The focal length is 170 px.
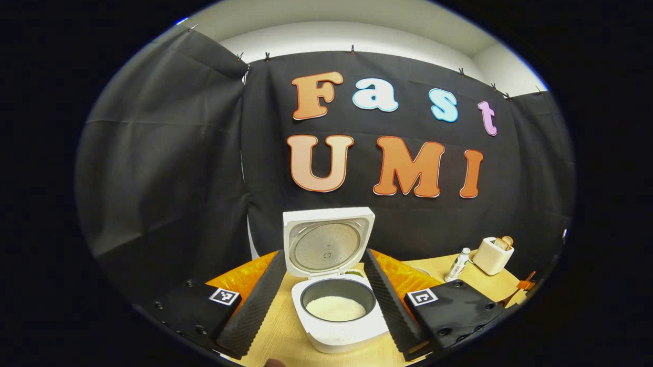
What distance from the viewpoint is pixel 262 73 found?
0.795 metres

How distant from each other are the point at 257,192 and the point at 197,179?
386 mm

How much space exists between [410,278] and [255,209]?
3.171ft

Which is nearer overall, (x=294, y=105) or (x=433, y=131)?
(x=433, y=131)

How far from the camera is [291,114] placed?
81.4 centimetres

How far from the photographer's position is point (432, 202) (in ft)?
2.390

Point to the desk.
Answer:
(283, 341)

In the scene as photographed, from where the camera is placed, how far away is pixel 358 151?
0.769 meters

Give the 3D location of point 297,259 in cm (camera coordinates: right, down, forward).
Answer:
(-7.5, 22.3, 38.7)

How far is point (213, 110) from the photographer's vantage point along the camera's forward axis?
608mm

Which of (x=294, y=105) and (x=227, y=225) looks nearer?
(x=227, y=225)

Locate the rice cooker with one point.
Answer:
(340, 314)

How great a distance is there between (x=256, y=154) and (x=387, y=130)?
2.321 feet

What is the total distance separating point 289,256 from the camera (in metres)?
0.373

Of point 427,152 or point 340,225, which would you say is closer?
point 340,225

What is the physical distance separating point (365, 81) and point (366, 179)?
603mm

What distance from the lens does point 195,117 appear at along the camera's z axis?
510 millimetres

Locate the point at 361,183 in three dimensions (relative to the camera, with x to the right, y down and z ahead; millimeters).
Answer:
(165, 0, 785)

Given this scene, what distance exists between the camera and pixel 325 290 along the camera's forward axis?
415 millimetres
